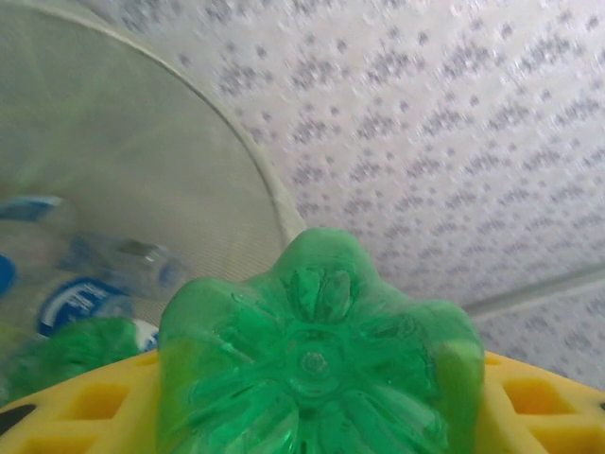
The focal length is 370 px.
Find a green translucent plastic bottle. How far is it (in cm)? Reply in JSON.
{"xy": [309, 357], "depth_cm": 7.0}
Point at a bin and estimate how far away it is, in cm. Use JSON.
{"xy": [110, 131], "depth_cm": 31.7}
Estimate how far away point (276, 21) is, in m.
0.376
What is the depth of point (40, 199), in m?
0.349
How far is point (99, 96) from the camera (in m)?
0.288
